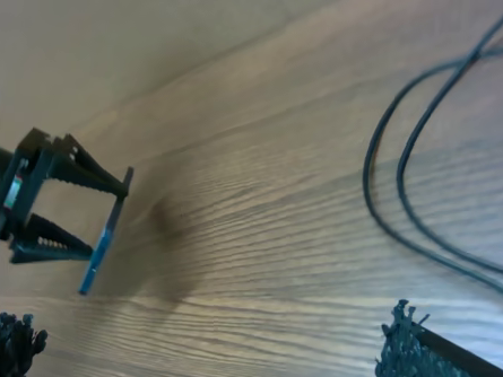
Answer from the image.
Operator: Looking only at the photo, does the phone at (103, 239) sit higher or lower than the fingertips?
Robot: higher
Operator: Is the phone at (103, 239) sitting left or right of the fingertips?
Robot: left
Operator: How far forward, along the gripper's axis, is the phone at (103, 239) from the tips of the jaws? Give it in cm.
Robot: 19.3
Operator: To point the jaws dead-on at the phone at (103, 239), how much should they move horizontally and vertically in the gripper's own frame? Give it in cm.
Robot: left: 9.1, then down: 8.5
